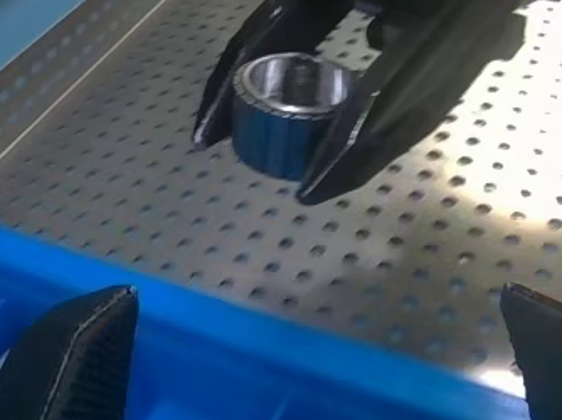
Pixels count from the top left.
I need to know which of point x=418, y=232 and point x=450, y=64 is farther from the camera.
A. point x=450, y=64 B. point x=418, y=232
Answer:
B
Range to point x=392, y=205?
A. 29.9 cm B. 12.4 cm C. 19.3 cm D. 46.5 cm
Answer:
A
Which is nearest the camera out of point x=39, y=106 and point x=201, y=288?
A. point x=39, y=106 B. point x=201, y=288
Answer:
B
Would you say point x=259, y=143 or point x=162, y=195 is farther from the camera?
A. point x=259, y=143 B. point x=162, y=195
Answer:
B
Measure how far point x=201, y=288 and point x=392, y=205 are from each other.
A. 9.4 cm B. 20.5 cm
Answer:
A
